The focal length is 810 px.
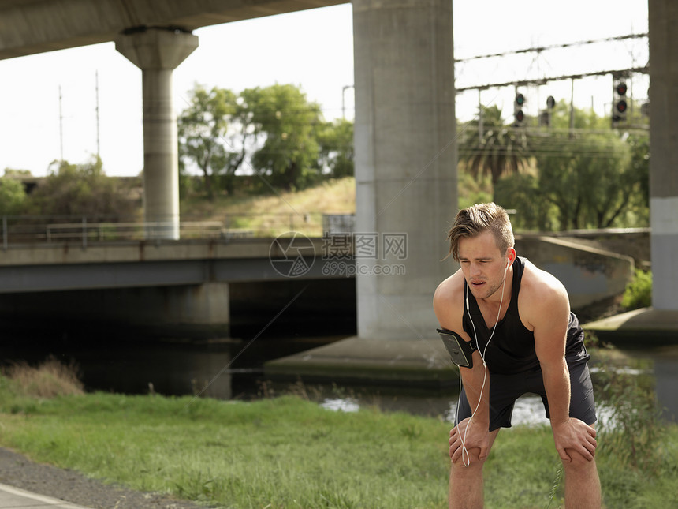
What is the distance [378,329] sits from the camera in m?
18.5

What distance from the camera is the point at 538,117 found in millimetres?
34719

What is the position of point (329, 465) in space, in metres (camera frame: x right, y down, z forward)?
(-0.08, 1.90, 7.33)

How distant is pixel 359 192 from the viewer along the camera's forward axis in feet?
60.1

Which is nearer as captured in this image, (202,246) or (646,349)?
(646,349)

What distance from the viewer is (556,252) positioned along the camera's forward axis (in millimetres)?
31719

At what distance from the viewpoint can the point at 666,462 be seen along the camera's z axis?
22.5 feet

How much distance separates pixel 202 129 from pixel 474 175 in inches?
847

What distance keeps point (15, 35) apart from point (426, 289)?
1954cm

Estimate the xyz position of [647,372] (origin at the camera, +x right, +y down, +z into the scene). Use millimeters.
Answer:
(6556, 2495, 17281)

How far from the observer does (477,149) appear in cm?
6088

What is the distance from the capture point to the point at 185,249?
25.8 metres

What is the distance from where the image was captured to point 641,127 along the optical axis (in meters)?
33.5

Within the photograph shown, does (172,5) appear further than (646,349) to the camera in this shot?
Yes

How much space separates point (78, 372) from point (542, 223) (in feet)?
121

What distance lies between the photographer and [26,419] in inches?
399

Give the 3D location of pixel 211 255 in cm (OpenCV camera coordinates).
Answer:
(-412, 3, 2630)

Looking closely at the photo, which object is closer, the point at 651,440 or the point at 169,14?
the point at 651,440

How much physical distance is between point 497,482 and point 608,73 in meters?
28.2

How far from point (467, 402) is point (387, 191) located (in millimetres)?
14459

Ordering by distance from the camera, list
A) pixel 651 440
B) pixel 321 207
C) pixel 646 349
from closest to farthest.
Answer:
1. pixel 651 440
2. pixel 646 349
3. pixel 321 207

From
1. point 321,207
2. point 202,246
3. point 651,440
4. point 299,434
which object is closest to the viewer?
point 651,440

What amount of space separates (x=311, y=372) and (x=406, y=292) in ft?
8.98
